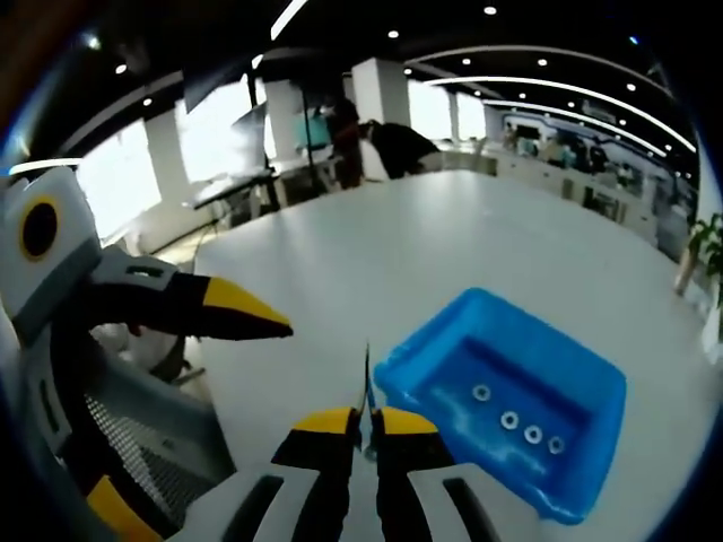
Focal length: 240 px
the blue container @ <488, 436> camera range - 13 centimeters.
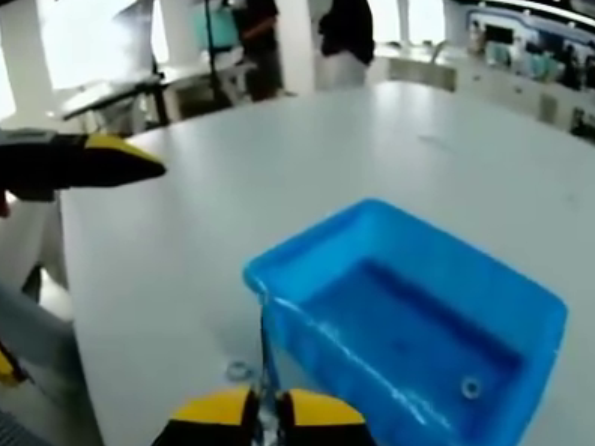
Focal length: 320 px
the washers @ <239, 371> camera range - 18 centimeters.
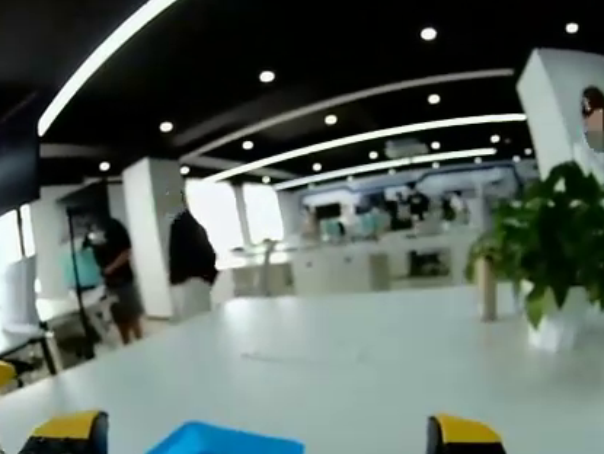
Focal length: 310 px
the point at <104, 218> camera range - 176 centimeters.
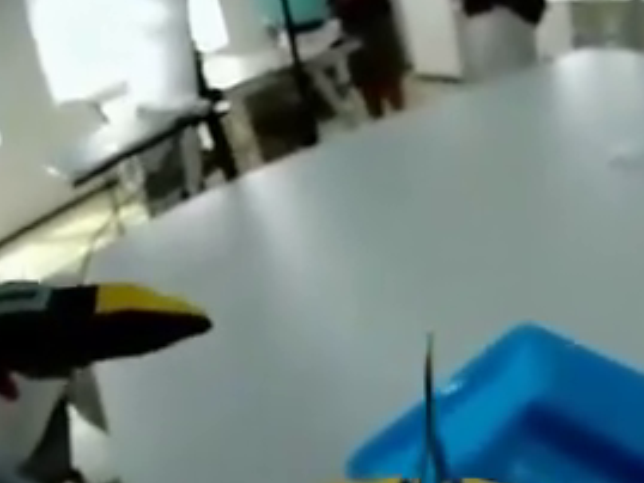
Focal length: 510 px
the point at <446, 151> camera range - 65 centimeters.
